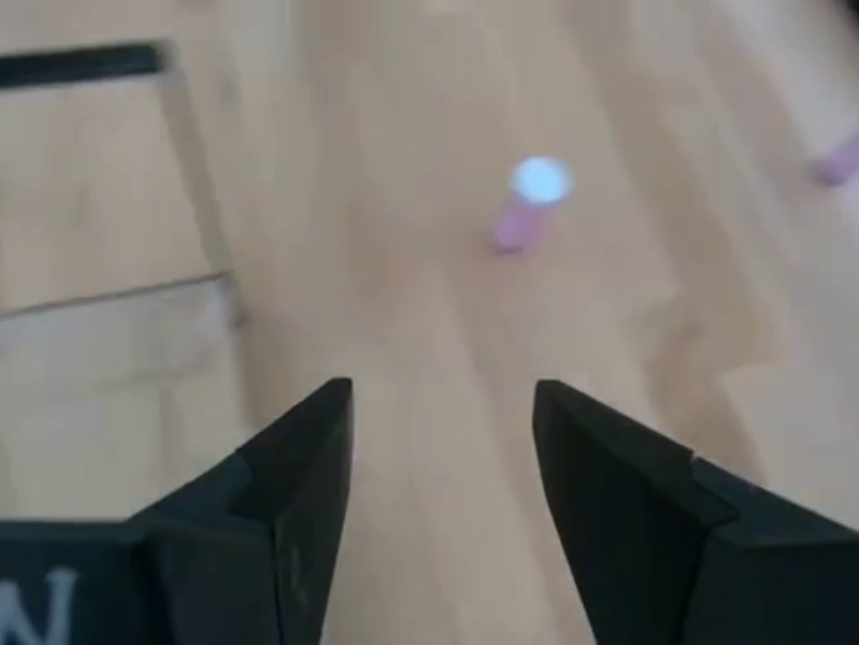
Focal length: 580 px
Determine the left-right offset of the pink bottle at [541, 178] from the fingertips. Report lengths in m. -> Just about 0.068 m to the right.
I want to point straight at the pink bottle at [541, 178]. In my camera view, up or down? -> Up.
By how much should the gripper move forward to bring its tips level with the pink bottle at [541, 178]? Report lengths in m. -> 0.204 m from the fingertips.
